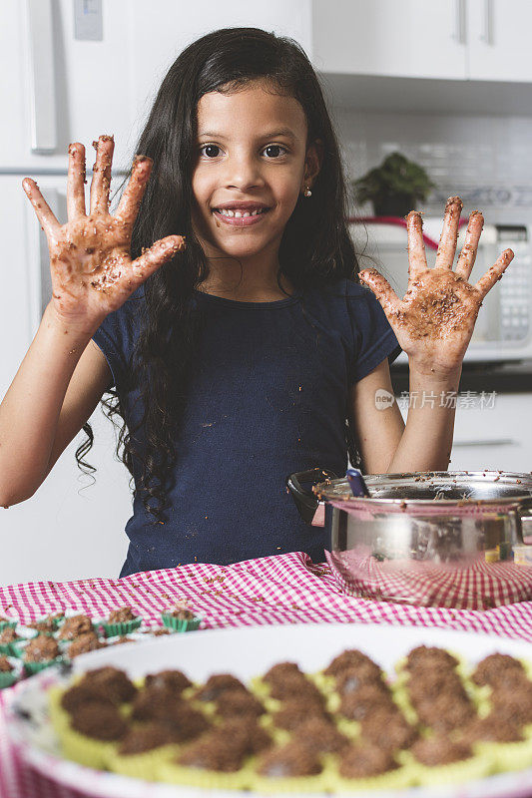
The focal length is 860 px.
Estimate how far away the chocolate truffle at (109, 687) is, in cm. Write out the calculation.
Endpoints: (83, 677), (136, 693)
Real span ≈ 2.7 cm
Apparent span = √((136 − 83)² + (693 − 677)²) = 55 px
Depth = focal length × real span / apparent span = 860 × 2.7 / 55 = 42.2 cm
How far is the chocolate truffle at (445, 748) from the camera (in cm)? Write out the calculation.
Endpoints: (412, 754), (470, 745)
Real span ≈ 2.3 cm
Apparent span = √((470 − 412)² + (754 − 745)²) = 59 px
Depth = focal length × real span / apparent span = 860 × 2.3 / 59 = 33.5 cm
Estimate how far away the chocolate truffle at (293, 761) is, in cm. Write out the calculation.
Endpoints: (257, 766), (322, 765)
Real span ≈ 2.5 cm
Apparent span = √((322 − 257)² + (766 − 765)²) = 65 px
Depth = focal length × real span / apparent span = 860 × 2.5 / 65 = 33.1 cm
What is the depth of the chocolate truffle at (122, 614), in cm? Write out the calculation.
Endpoints: (106, 621), (137, 613)
Real span ≈ 2.2 cm
Apparent span = √((137 − 106)² + (621 − 613)²) = 32 px
Depth = focal length × real span / apparent span = 860 × 2.2 / 32 = 59.1 cm
